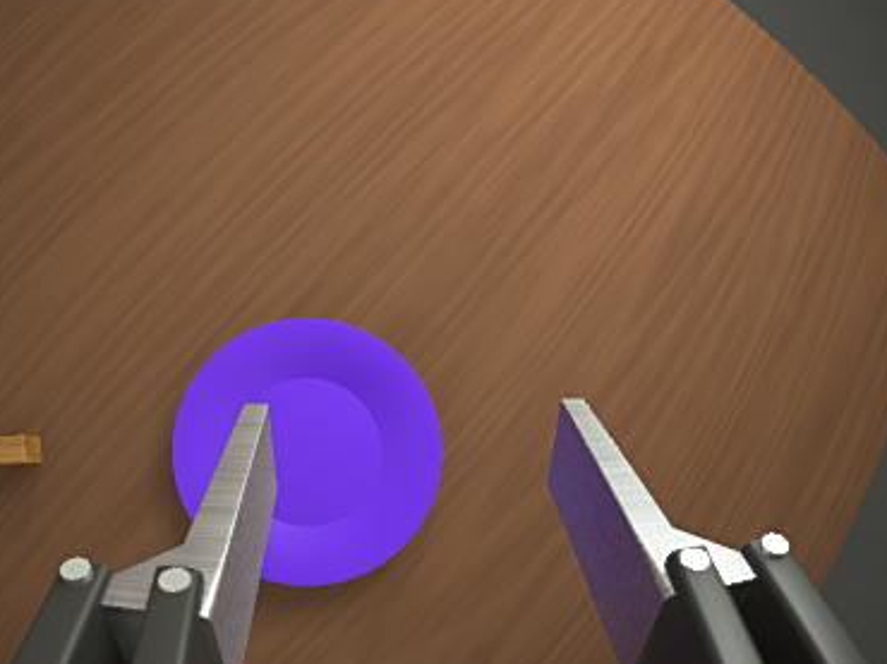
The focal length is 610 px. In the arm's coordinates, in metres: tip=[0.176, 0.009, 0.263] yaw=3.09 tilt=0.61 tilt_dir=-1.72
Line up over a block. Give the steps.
Block: pixel (5, 451)
Spot straight below the gripper: (354, 454)
Gap right in the picture ≈ -0.257 m
Gap up in the picture ≈ -0.008 m
Picture right, in the arm's axes = (cos(yaw), sin(yaw)) = (cos(3.09), sin(3.09)) = (-0.999, 0.052)
Picture up, in the arm's axes = (-sin(yaw), cos(yaw)) = (-0.052, -0.999)
Move = gap right × picture right + gap up × picture up = -0.257 × (-0.999, 0.052) + (-0.008) × (-0.052, -0.999) = (0.257, -0.005) m
New position = tip + move = (0.176, 0.009) + (0.257, -0.005) = (0.433, 0.004) m
Length of the move = √(0.257² + (-0.005)²) = 0.257 m
Already lined up (within 0.02 m)? 0.257 ≥ 0.02, so no
